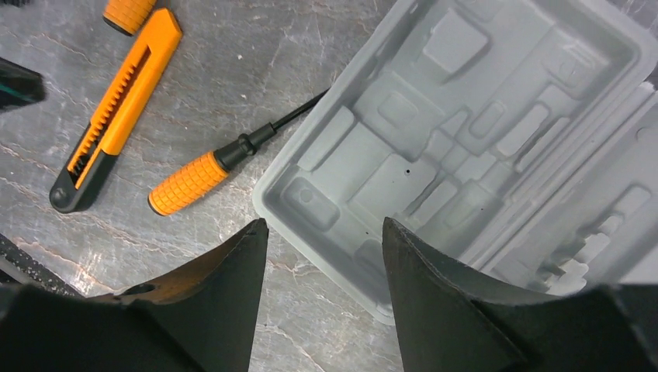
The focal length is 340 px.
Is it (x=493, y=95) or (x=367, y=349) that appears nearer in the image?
(x=493, y=95)

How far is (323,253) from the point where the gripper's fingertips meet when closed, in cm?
5.5

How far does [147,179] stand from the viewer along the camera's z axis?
0.240 meters

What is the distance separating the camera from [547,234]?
19.7cm

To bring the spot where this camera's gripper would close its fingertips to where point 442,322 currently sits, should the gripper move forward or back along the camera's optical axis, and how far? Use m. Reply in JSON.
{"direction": "back", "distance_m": 0.077}

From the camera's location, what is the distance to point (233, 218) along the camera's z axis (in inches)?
9.09

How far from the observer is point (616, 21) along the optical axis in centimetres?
16.4

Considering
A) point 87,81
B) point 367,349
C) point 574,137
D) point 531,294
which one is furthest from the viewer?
point 87,81

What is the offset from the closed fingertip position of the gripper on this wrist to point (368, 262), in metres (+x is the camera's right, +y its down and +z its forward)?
(0.026, 0.029, 0.058)

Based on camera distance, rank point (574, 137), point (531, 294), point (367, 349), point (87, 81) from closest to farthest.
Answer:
1. point (531, 294)
2. point (574, 137)
3. point (367, 349)
4. point (87, 81)

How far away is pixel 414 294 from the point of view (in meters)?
0.095

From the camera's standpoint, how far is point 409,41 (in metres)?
0.198

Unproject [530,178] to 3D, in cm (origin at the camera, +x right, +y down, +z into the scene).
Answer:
(10.7, -0.5, 17.5)

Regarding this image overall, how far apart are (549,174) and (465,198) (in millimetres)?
43

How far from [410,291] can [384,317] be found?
0.336 ft

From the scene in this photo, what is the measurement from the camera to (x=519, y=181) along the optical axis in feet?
0.584

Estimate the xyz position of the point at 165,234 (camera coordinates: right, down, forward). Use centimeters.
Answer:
(-11.7, 3.4, 24.1)

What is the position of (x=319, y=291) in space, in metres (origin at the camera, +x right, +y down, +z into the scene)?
(-0.005, 0.069, 0.224)

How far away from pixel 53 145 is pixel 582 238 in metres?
0.366

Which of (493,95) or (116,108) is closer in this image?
(493,95)

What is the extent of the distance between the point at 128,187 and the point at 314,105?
150 mm

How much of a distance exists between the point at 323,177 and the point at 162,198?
0.341 feet

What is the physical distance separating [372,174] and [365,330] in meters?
0.105

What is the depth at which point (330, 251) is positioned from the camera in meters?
0.205

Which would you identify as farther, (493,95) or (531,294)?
(493,95)

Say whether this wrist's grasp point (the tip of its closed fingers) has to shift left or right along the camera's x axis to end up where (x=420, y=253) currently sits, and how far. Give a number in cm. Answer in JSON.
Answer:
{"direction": "right", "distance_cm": 2.9}

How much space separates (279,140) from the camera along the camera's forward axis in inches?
8.71
